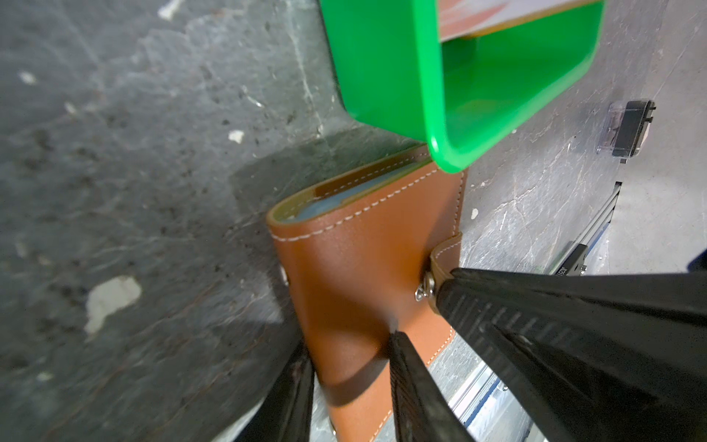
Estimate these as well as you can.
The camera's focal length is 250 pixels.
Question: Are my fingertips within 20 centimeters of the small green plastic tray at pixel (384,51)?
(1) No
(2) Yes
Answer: 2

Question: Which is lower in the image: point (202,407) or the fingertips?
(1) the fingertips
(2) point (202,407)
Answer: 2

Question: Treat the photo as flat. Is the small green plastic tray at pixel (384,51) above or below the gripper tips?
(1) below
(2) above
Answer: 2

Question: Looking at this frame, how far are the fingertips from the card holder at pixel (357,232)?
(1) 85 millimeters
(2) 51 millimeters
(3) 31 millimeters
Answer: 2

